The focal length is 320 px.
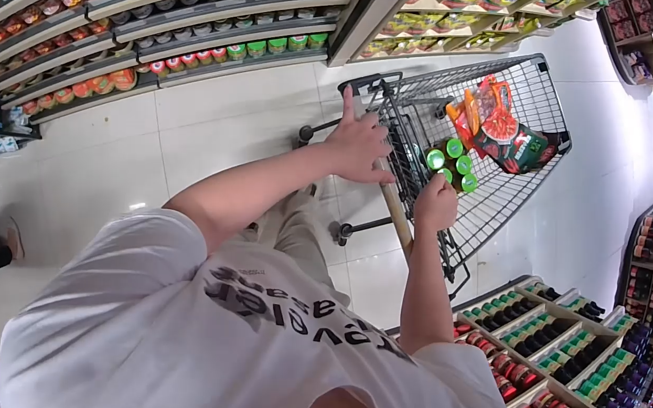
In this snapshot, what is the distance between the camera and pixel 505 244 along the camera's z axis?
1.739 meters

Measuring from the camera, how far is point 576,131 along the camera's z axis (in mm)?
1480

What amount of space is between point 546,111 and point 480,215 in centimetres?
48.4

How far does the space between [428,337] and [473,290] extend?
1.425m

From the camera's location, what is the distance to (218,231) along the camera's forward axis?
14.99 inches

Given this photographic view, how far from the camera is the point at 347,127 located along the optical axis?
1.774ft

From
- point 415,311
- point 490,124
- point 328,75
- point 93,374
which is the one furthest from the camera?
point 328,75

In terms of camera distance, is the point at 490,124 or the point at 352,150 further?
the point at 490,124

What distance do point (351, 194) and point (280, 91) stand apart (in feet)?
1.886

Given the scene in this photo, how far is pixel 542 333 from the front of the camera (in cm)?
121.1

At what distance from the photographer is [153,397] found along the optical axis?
13.8 cm

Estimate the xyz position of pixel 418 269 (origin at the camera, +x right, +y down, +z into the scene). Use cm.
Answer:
(16.8, 12.1, 56.4)

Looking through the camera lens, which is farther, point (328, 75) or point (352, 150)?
point (328, 75)

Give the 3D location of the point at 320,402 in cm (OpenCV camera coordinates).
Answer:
(0.0, 14.5, 20.2)

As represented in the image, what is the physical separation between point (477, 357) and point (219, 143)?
132.2 centimetres

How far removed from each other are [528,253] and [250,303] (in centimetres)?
199.4

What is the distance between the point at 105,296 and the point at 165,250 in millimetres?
93

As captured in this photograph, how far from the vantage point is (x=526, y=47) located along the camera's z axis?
55.48 inches

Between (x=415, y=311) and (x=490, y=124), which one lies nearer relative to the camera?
(x=415, y=311)

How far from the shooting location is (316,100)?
1.482 metres

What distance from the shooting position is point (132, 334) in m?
0.158

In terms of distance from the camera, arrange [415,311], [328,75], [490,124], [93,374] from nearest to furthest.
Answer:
1. [93,374]
2. [415,311]
3. [490,124]
4. [328,75]

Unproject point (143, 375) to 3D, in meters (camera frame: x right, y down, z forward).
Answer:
(-0.100, 0.102, 0.144)
